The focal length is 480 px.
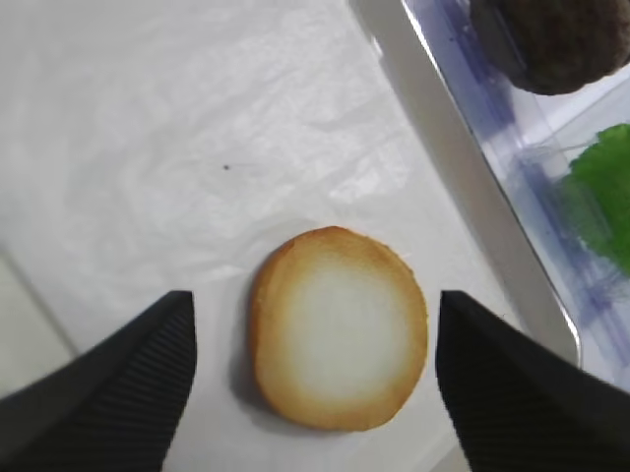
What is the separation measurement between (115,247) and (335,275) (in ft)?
0.33

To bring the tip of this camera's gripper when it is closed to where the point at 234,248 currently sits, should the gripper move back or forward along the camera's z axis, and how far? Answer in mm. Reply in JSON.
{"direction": "forward", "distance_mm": 109}

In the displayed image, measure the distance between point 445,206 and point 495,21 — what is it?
10.7cm

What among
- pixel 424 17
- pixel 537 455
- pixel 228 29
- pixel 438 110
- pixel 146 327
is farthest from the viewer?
pixel 424 17

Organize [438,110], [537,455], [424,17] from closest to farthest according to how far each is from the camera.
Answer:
[537,455]
[438,110]
[424,17]

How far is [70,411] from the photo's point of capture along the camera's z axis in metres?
0.07

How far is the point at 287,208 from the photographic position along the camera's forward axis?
24.2cm

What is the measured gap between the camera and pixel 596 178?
11.31 inches

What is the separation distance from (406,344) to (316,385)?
0.05 metres

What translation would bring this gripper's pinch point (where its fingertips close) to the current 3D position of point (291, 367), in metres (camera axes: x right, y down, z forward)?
(-0.012, 0.043, 0.101)

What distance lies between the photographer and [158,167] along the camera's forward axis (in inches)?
8.63

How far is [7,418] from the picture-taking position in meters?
0.07

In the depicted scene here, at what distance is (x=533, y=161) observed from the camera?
0.31 meters

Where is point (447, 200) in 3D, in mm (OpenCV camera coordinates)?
(76, -8, 280)

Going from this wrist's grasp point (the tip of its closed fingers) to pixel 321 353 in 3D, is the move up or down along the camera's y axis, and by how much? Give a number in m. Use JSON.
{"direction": "down", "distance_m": 0.038}

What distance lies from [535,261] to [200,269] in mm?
184

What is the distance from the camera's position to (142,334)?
0.09 m

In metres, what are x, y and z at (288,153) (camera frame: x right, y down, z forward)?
(-0.014, -0.030, 0.244)

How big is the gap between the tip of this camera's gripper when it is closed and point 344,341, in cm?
11.8

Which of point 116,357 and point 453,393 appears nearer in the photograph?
point 116,357

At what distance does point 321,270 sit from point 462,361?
131mm

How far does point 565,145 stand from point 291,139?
0.19 meters

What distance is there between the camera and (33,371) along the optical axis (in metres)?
0.20

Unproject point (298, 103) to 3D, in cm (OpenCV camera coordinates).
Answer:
(-0.9, -5.7, 24.8)

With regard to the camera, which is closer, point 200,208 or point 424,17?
point 200,208

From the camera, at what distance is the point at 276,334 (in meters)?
0.22

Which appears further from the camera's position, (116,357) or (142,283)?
(142,283)
